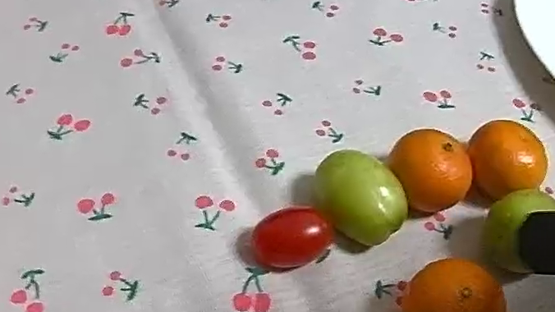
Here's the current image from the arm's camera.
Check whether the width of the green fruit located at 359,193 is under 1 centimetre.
no

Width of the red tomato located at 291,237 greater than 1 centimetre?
yes

